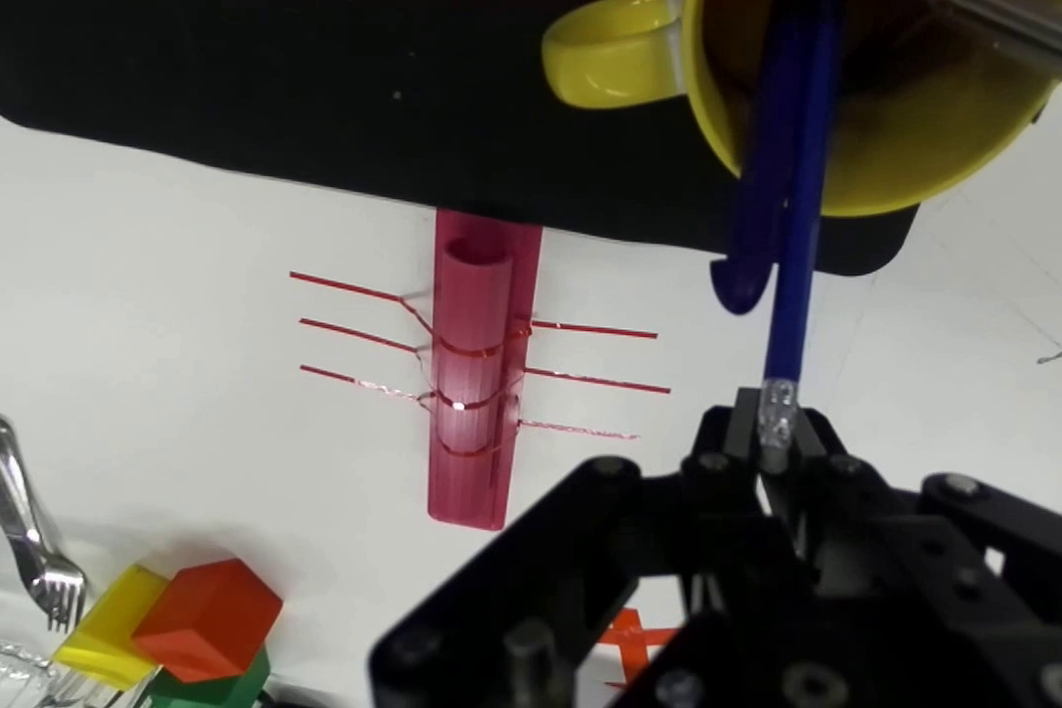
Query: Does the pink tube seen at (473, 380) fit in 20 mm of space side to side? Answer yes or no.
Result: no
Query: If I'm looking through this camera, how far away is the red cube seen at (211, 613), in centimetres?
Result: 40.2 cm
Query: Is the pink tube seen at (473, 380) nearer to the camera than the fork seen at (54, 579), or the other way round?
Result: the pink tube
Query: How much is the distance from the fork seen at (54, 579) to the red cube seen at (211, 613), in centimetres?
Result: 13.9 cm
